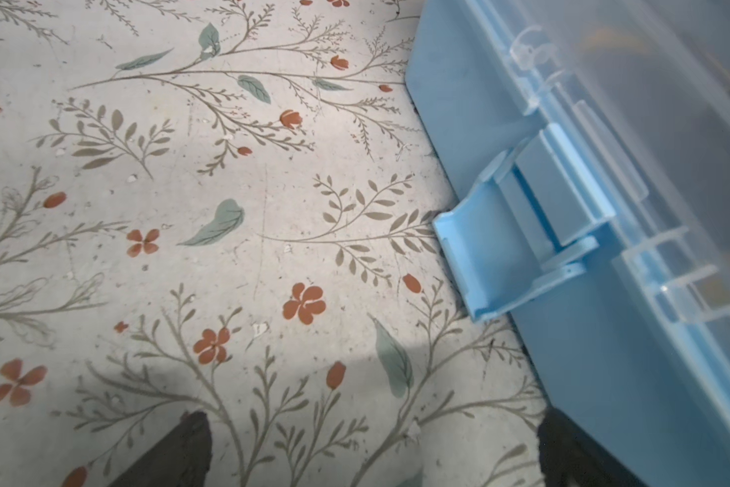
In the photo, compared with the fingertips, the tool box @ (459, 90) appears higher.
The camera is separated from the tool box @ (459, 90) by 6.2 inches.
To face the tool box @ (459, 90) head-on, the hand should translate 1.7 inches to the right and 3.0 inches up.
